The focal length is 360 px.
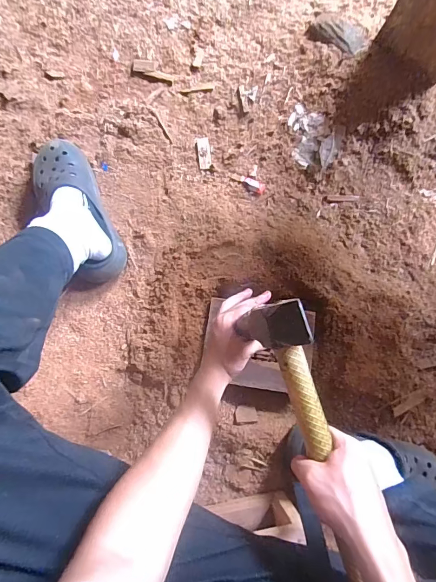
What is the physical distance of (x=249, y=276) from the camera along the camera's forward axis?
63.0cm

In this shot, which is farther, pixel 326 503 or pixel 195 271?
pixel 195 271

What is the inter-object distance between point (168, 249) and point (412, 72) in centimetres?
55.0

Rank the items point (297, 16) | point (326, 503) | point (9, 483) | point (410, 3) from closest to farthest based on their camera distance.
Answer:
1. point (9, 483)
2. point (326, 503)
3. point (410, 3)
4. point (297, 16)

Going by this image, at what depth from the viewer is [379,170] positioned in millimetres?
694

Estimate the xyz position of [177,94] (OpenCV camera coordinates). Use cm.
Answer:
(-8.2, -39.4, 73.0)

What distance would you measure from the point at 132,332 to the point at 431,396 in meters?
0.54

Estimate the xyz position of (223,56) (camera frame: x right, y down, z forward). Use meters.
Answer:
(0.011, -0.475, 0.738)

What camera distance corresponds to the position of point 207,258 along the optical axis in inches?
25.48

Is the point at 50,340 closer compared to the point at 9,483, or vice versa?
the point at 9,483

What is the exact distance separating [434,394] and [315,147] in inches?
19.61

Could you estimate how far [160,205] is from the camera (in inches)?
26.81

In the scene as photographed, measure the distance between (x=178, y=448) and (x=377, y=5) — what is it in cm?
91.4

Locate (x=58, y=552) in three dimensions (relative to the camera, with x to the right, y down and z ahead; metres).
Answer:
(-0.135, 0.221, 0.307)

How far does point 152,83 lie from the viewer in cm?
73.3

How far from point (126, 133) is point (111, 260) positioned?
0.26m

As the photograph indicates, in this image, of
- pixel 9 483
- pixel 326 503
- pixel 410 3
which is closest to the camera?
pixel 9 483

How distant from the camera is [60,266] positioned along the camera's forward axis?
48.8cm

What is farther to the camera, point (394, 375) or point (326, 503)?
point (394, 375)

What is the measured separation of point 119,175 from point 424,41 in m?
0.58

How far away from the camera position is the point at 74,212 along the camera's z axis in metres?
0.56

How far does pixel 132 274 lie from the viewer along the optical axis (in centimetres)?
66.2

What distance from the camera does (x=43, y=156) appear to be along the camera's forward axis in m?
0.63
